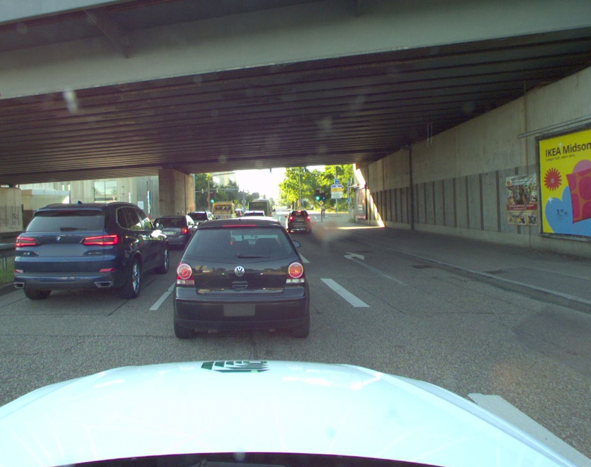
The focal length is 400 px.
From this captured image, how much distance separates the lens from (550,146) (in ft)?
38.8

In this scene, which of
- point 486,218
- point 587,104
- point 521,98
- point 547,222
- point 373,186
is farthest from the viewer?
point 373,186

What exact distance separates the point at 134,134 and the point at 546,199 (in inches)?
586

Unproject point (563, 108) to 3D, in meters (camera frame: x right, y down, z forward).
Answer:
(6.66, -3.20, 11.42)

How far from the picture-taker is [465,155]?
16731mm

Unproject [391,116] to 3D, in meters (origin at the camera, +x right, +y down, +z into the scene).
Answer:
(3.68, -4.69, 16.82)

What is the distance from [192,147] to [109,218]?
52.5 feet

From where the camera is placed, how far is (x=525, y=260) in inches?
426

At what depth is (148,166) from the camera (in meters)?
29.9

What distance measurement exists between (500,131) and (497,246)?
370 centimetres

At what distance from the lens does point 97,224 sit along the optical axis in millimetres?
6176

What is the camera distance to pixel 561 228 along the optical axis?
11640mm

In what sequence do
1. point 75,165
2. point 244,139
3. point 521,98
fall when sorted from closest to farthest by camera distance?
point 521,98
point 244,139
point 75,165

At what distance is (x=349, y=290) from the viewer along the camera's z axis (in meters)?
8.06

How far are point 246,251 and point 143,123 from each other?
13074 mm

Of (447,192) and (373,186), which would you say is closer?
(447,192)

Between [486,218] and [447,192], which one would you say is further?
[447,192]

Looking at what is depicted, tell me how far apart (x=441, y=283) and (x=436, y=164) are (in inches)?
463

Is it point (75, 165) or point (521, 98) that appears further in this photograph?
point (75, 165)

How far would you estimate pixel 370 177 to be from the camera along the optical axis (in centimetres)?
3175

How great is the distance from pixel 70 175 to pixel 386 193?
26203 mm

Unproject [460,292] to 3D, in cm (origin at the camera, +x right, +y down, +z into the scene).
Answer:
(289, 104, 806)

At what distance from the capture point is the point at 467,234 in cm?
1701
